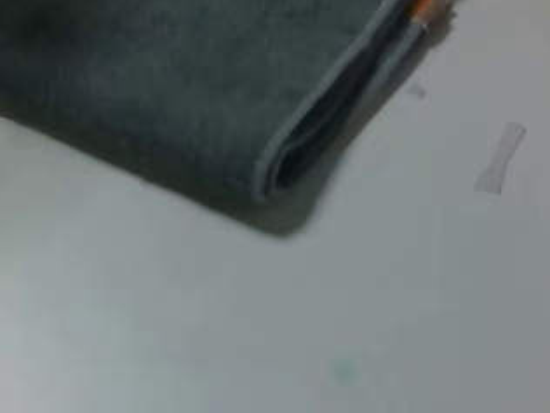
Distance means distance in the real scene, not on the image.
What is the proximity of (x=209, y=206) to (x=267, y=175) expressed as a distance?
3.1 cm

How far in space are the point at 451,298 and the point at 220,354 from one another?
0.095 meters

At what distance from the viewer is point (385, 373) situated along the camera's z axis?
40.5cm

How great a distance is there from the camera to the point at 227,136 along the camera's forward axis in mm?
447

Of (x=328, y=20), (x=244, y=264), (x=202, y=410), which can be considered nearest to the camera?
(x=202, y=410)

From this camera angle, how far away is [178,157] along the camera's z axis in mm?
447

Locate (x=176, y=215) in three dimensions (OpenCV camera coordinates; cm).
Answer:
(-4.2, 0.4, 45.0)

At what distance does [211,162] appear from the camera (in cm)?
44.2

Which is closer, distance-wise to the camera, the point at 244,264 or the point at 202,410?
the point at 202,410

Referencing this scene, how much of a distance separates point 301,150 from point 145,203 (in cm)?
7.1

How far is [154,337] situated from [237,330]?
3.3 centimetres

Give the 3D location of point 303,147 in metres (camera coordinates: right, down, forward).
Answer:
(0.012, -0.025, 0.458)

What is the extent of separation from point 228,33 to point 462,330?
17.5 centimetres

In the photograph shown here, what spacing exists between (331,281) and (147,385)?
0.086 m

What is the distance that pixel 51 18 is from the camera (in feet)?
1.637

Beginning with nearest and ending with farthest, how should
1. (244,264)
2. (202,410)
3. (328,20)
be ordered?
1. (202,410)
2. (244,264)
3. (328,20)

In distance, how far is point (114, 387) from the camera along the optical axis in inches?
15.85

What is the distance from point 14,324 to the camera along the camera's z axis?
0.419 m

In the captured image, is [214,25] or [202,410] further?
[214,25]

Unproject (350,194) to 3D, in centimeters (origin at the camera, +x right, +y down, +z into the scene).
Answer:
(3.2, -0.5, 45.7)

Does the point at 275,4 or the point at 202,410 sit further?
the point at 275,4

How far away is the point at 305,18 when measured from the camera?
49.5 cm

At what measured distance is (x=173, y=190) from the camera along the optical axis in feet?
1.501
